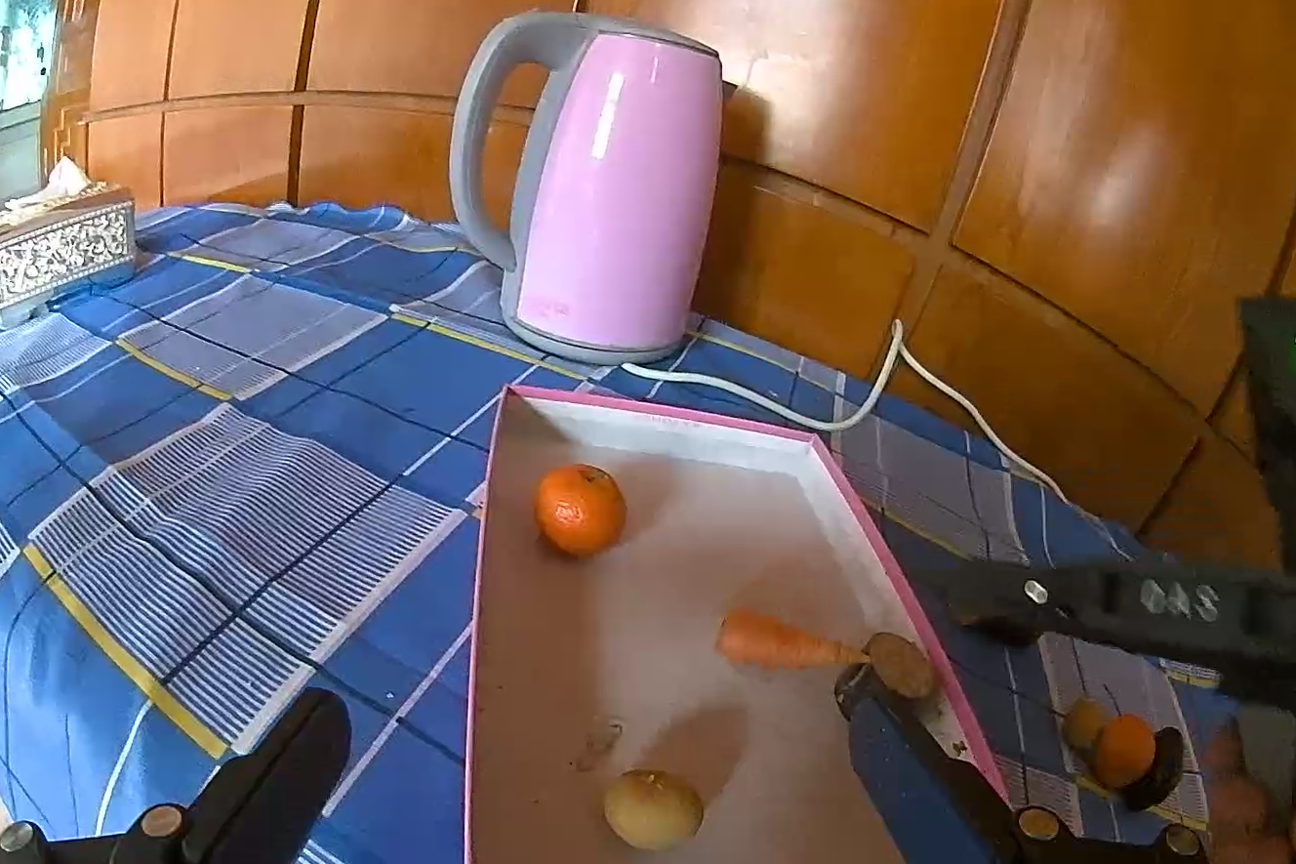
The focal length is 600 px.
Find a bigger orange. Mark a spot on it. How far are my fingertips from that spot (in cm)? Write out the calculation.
Where the fingertips would meet: at (596, 671), depth ≈ 13.1 cm
Bigger orange: at (579, 502), depth ≈ 24.4 cm
Forward = object depth - fingertip depth = 24.4 - 13.1 = 11.3 cm
Right of the fingertips ≈ -0.7 cm
Down from the fingertips ≈ -4.0 cm
Straight-line distance = sqrt(forward^2 + right^2 + down^2) = sqrt(11.3^2 + (-0.7)^2 + (-4.0)^2) = 12.0 cm
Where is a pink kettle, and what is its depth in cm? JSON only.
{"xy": [616, 176], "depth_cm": 34.1}
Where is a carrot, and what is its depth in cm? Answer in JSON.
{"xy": [747, 638], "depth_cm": 23.1}
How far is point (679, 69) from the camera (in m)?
0.30
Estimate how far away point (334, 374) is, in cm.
35.0
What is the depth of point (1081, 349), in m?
0.43
